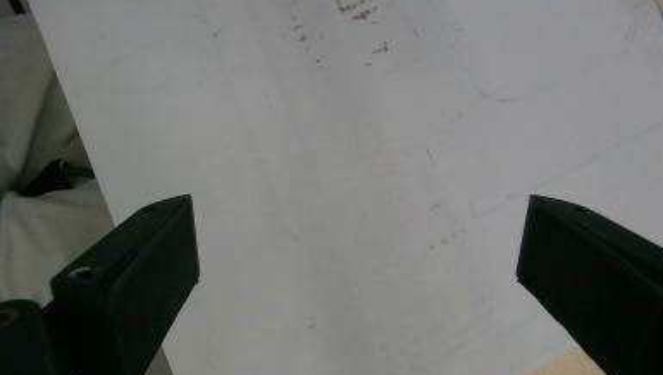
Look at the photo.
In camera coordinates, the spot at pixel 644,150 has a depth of 12.8 inches.
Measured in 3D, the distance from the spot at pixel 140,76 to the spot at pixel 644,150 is 16.5 inches.
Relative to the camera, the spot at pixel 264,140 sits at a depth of 11.2 inches.
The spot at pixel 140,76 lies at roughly 11.1 inches from the camera.
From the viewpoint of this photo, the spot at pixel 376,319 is 10.7 inches away.
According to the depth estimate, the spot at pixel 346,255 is 10.9 inches from the camera.
